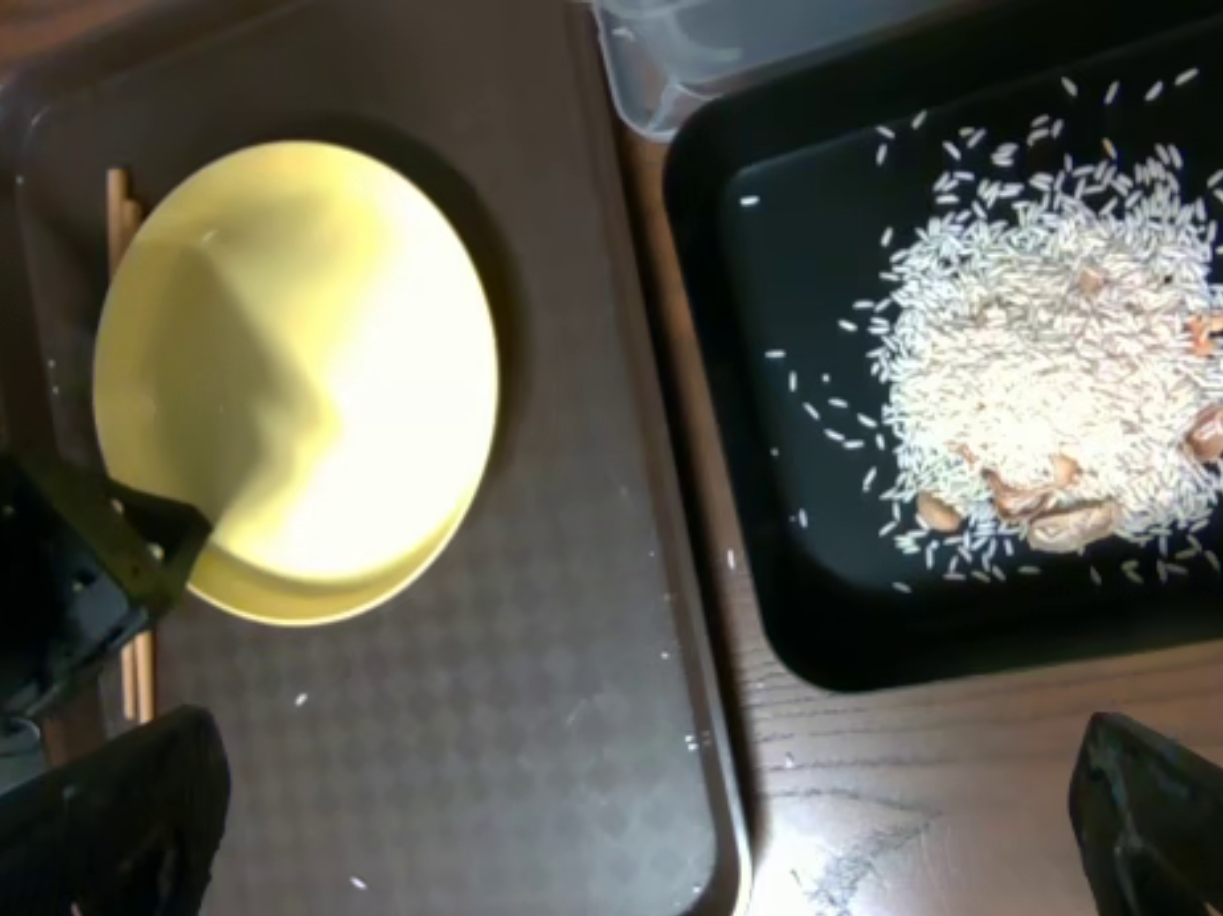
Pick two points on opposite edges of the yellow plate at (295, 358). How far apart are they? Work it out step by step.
True span ≈ 18.4 cm
Opposite edges: (172, 196), (430, 562)
Apparent span = √((430 - 172)² + (562 - 196)²) = 448 px
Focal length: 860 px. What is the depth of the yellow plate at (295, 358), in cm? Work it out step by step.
Distance from the camera = focal length × true span / apparent span = 860 × 18.4 / 448 = 35.3 cm
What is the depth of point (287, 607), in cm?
34.9
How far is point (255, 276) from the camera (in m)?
0.355
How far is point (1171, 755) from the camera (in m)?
0.080
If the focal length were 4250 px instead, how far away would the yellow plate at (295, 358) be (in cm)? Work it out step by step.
Distance from the camera = focal length × true span / apparent span = 4250 × 18.4 / 448 = 174.6 cm
